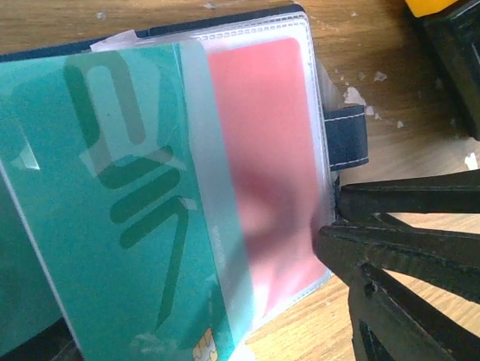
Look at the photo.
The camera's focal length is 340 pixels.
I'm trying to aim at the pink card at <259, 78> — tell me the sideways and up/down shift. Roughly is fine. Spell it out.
Right zero centimetres / up five centimetres
